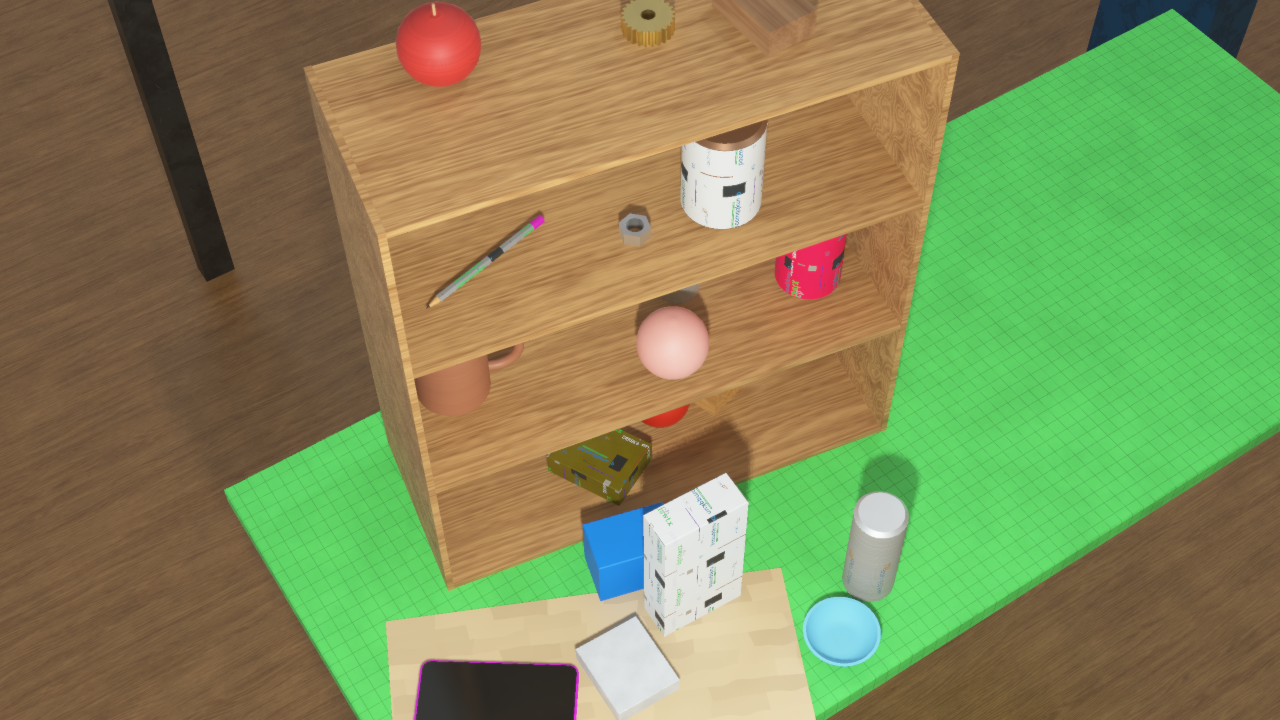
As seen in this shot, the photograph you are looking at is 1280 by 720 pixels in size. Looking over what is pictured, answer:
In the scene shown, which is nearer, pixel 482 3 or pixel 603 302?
pixel 603 302

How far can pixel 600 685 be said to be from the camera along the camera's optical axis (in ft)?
5.360

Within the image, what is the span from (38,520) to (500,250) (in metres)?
1.646

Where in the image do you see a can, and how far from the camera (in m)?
(724, 177), 1.464 m

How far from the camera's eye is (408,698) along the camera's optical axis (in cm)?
165.0

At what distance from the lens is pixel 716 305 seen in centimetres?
170.4

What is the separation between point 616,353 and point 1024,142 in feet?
2.341

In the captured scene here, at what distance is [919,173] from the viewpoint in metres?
1.531

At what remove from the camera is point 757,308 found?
170.2cm

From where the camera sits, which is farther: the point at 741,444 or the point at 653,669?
the point at 741,444

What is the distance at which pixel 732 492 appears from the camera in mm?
1579

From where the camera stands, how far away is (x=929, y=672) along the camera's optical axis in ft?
8.717

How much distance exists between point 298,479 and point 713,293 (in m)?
0.492

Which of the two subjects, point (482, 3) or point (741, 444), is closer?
point (741, 444)

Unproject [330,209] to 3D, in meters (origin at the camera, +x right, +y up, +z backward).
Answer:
(-0.599, 0.291, -3.255)

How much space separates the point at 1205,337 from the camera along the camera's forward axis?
1914 mm

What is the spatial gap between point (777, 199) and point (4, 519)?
5.942 feet

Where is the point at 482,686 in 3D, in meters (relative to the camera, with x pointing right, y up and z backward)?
(-0.154, -0.320, -1.648)
